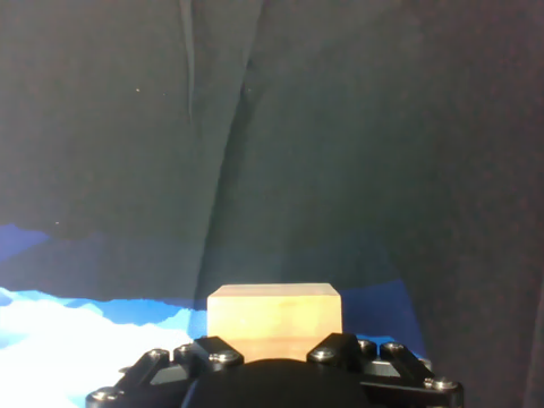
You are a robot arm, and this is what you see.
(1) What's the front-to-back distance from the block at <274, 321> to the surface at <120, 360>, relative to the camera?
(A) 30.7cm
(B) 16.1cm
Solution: B
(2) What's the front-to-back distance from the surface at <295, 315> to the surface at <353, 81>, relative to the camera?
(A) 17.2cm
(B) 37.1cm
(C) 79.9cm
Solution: A
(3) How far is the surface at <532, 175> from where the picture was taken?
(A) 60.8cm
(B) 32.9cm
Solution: B
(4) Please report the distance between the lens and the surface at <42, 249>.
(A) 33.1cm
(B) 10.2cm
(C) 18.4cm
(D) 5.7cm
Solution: A
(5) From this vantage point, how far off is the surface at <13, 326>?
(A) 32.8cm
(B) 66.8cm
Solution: A
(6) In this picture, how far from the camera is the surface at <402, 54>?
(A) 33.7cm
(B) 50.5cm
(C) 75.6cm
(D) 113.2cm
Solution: A
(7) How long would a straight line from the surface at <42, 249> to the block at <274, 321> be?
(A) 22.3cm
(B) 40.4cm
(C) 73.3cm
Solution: A
